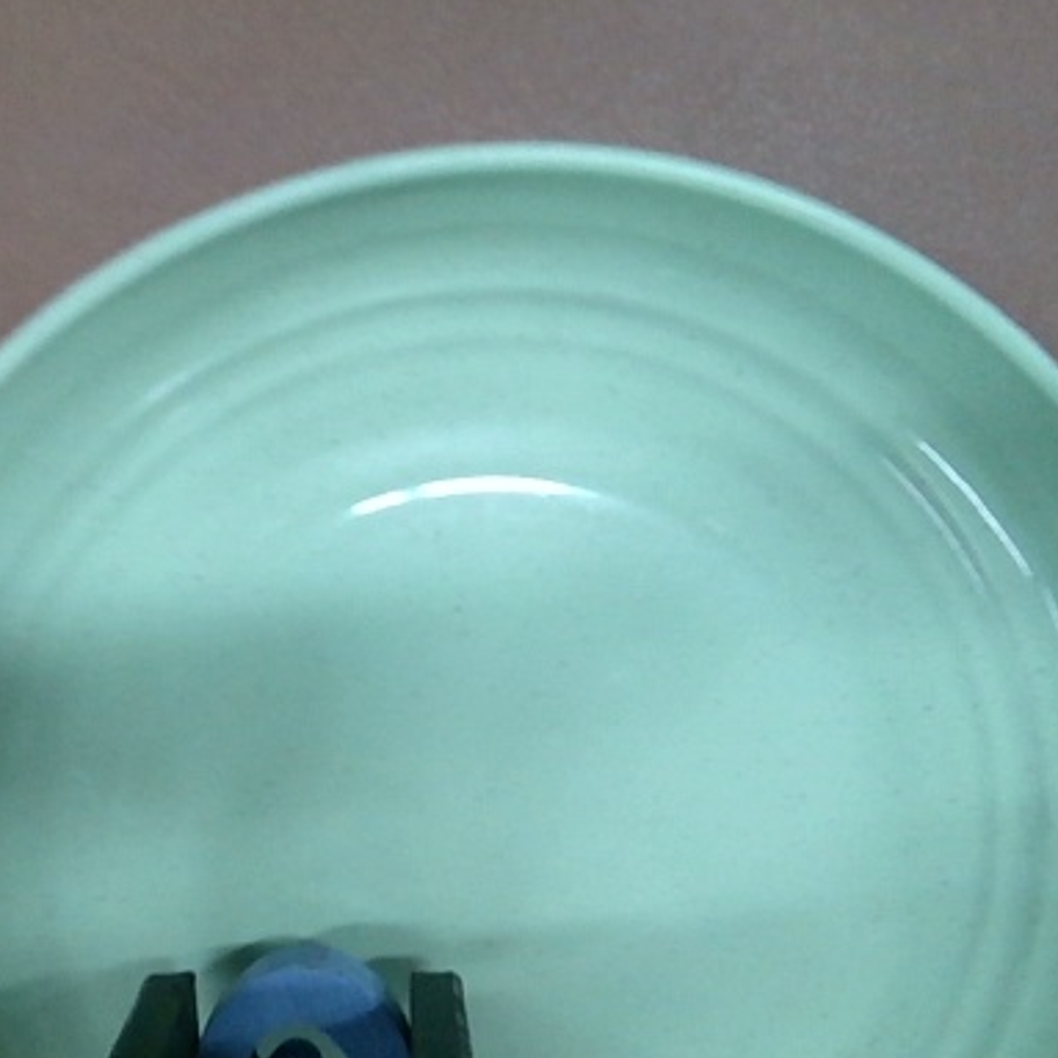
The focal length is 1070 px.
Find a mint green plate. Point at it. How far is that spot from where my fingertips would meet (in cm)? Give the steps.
Where the fingertips would meet: pixel (300, 1031), depth ≈ 16.4 cm
Mint green plate: pixel (545, 570), depth ≈ 15.8 cm
Forward = object depth − fingertip depth = 15.8 − 16.4 = -0.6 cm
Right of the fingertips ≈ 3.6 cm
Down from the fingertips ≈ -7.0 cm
Total distance = √(forward² + right² + down²) = √((-0.6)² + 3.6² + (-7.0)²) = 7.9 cm
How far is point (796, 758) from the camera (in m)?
0.162
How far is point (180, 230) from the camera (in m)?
0.127
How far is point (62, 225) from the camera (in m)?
0.154
